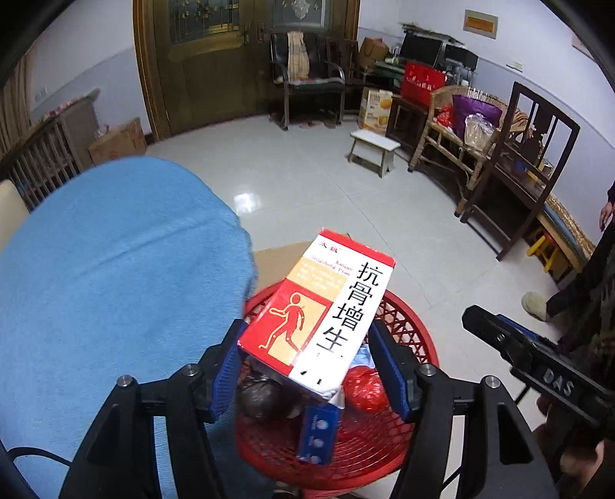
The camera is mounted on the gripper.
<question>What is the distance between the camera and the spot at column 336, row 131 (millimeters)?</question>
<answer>1889 mm, roughly.</answer>
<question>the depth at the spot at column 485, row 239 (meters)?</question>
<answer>Roughly 1.14 m.</answer>
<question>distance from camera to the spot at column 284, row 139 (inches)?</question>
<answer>Maybe 68 in.</answer>
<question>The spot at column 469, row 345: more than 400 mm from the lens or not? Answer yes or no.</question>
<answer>yes</answer>
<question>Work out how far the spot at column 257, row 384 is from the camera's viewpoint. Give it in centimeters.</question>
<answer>I'd estimate 23 cm.</answer>
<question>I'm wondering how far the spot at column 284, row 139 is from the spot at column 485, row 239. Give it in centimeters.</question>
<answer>Just about 166 cm.</answer>
